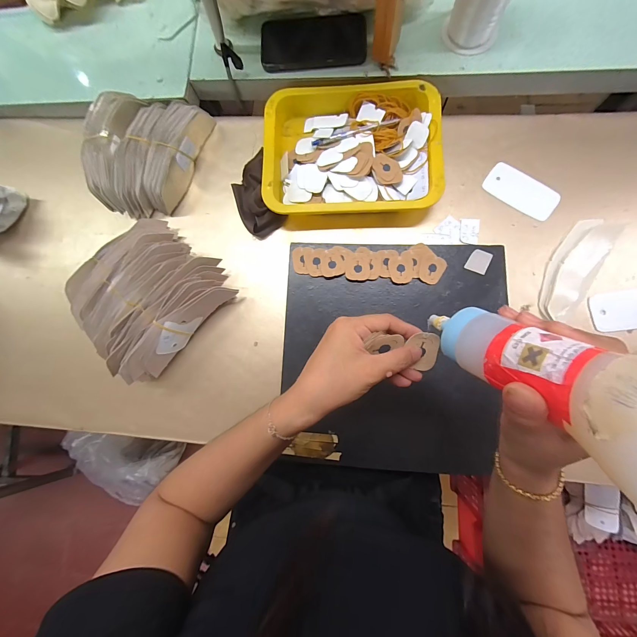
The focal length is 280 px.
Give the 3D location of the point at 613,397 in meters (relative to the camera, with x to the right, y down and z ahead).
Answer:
(0.123, 0.033, 0.118)

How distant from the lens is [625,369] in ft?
0.39

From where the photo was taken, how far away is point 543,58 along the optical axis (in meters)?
0.41

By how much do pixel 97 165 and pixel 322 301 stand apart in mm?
398

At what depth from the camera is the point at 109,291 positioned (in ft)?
1.22

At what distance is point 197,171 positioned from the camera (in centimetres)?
46.3

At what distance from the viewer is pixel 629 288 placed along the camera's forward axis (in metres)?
0.38

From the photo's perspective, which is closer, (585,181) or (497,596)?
(497,596)

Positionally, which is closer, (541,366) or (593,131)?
(541,366)

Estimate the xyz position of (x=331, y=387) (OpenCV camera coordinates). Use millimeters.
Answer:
(10, 56, 230)

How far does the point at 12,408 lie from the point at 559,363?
0.68 m

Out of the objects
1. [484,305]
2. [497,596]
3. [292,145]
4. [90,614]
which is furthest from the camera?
[292,145]

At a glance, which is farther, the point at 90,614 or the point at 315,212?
the point at 315,212

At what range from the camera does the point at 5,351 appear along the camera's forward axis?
0.46 m

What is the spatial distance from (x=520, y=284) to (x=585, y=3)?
1.409 feet

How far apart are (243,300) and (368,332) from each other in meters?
0.25

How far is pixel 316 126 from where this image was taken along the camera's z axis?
1.480 ft

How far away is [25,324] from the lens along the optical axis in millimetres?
463

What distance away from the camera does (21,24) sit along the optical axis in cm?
63.9

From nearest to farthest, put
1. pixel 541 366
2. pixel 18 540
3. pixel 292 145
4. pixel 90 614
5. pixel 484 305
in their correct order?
1. pixel 541 366
2. pixel 90 614
3. pixel 484 305
4. pixel 292 145
5. pixel 18 540

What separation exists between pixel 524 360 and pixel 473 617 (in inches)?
7.04

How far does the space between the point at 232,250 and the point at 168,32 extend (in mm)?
385

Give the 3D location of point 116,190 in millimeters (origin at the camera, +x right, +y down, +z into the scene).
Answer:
(-307, -194, 430)
